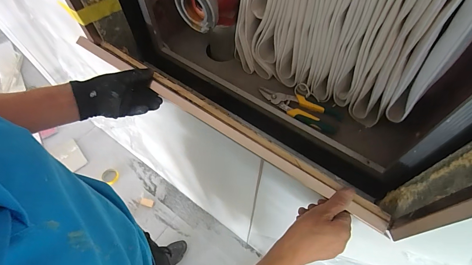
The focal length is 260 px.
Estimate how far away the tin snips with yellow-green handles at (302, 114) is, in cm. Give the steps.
Endpoints: (258, 89), (335, 128)
Real size ≈ 20.5 cm
Apparent size = √((335 - 258)² + (128 - 89)²) = 86 px
Depth = focal length · real size / apparent size = 260 · 20.5 / 86 = 62.0 cm
